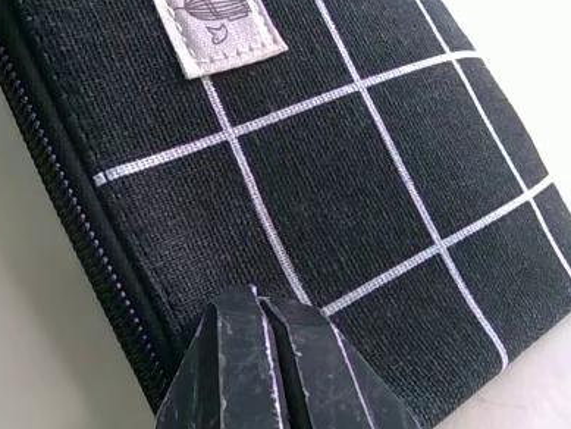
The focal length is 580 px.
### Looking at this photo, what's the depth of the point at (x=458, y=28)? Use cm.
Looks like 16.8 cm.

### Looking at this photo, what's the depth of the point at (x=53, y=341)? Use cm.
Looks like 9.9 cm.

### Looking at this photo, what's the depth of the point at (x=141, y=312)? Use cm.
Looks like 9.1 cm.

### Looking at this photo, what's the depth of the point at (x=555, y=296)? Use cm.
Looks like 15.1 cm.

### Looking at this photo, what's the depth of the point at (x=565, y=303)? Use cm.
Looks like 15.3 cm.

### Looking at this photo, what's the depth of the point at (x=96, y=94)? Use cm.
Looks like 9.6 cm.

